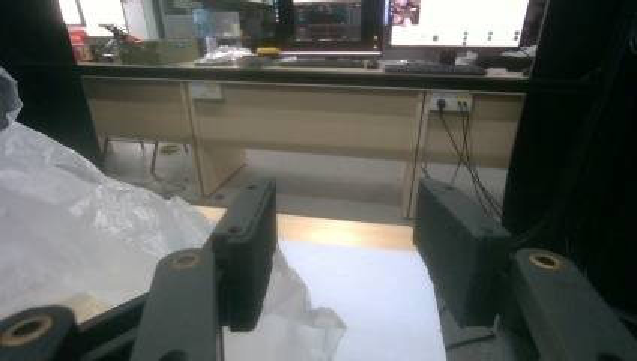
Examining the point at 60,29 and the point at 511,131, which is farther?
the point at 511,131

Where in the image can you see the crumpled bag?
[89,239]

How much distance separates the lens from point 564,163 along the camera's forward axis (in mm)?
1038

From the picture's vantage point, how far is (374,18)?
1.664 meters

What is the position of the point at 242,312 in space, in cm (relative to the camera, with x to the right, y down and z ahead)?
(-1.7, 2.9, 7.3)

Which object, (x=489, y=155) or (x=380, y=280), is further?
(x=489, y=155)

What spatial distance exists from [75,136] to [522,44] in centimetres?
190.5

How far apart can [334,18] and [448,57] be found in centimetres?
62.0

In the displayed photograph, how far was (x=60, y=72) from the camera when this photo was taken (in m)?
1.207

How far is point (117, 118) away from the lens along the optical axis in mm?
1828

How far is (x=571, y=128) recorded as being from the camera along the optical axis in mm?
987

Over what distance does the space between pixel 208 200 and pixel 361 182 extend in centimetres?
96.7

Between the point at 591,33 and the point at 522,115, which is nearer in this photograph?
the point at 591,33

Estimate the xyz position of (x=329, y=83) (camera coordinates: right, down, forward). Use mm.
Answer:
(47, -391, 1313)

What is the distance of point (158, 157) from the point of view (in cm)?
249.1

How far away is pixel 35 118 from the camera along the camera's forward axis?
1.216m

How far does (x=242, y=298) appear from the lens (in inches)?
2.86

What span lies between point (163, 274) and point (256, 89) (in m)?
1.634
